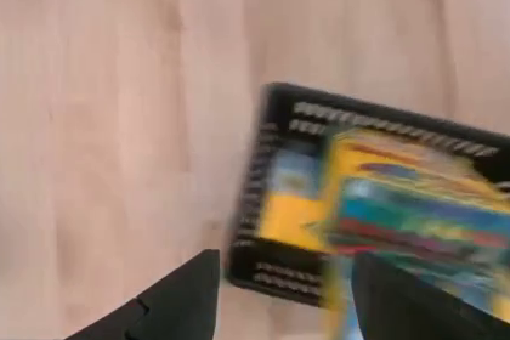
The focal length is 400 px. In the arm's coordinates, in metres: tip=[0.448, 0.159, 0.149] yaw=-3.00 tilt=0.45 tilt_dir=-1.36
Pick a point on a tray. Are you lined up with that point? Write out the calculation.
Tray: pixel (278, 262)
Spot straight below the gripper: (284, 250)
Gap right in the picture ≈ -0.003 m
Gap up in the picture ≈ -0.007 m
Picture right, in the arm's axes = (cos(yaw), sin(yaw)) = (cos(-3.00), sin(-3.00)) = (-0.990, -0.141)
Picture up, in the arm's axes = (-sin(yaw), cos(yaw)) = (0.141, -0.990)
Move = gap right · picture right + gap up · picture up = -0.003 · (-0.990, -0.141) + (-0.007) · (0.141, -0.990) = (0.002, 0.007) m
Goal = tip + move = (0.448, 0.159) + (0.002, 0.007) = (0.450, 0.166) m
Length of the move = √(0.002² + 0.007²) = 0.007 m
Lined up (within 0.02 m)? 0.007 < 0.02, so yes
